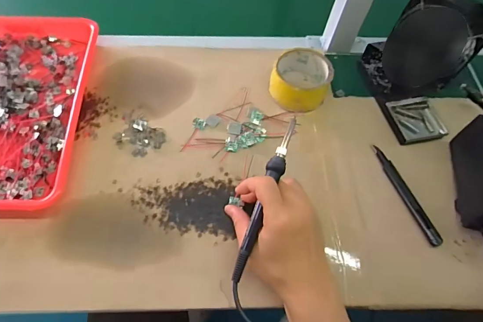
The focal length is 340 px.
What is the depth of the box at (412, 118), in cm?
51.0
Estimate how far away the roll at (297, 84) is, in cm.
51.5
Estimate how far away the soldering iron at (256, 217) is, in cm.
38.5
